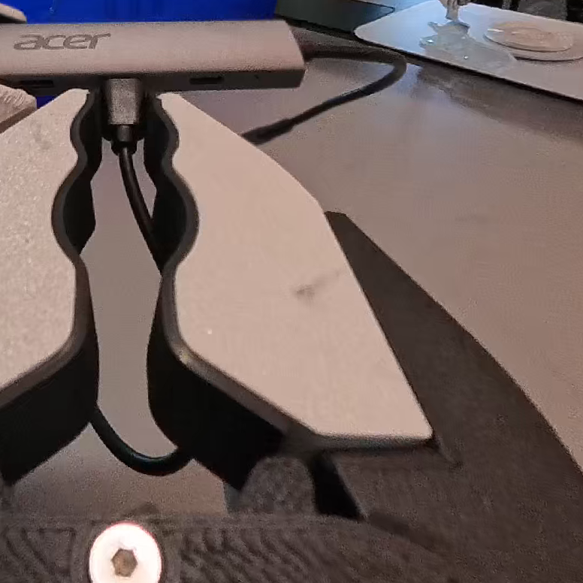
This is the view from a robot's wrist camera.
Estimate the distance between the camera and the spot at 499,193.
348mm

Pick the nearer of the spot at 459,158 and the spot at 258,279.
the spot at 258,279

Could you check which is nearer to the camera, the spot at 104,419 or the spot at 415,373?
the spot at 415,373

